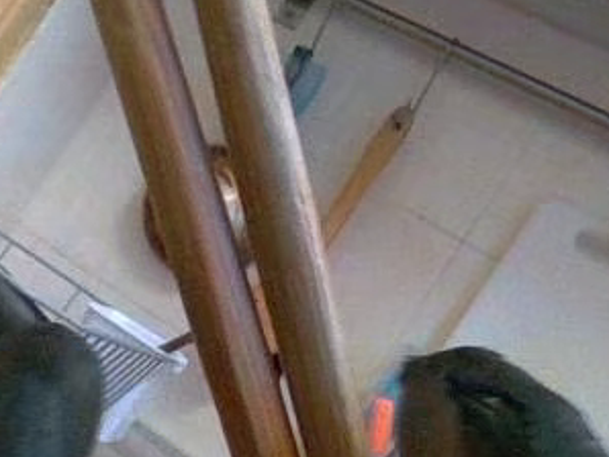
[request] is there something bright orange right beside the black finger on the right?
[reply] yes, there's a small bright orange thing right beside it.
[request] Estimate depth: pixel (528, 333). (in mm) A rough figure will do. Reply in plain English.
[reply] Seen from the camera, pixel (528, 333) lies at a depth of 807 mm.
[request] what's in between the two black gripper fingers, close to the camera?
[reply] two long brown sticks
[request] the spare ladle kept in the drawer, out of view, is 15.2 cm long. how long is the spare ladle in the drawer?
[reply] the spare ladle is 15.2 cm long.
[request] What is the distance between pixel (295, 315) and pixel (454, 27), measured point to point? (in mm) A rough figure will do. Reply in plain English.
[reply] The vector from pixel (295, 315) to pixel (454, 27) has a length of 835 mm.
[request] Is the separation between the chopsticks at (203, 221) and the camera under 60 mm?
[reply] No.
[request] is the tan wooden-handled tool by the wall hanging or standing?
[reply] hanging
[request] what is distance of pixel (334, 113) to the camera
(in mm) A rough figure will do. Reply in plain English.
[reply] In this image, the depth of pixel (334, 113) is roughly 867 mm.
